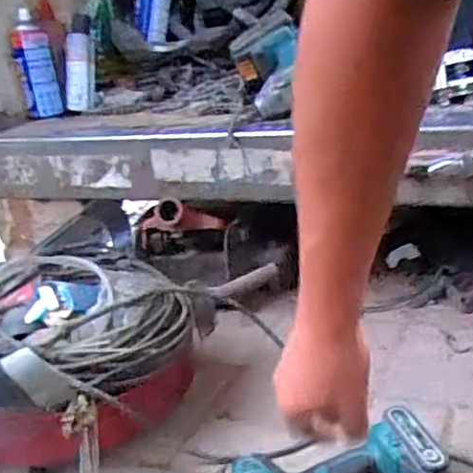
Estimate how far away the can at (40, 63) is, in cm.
113.2
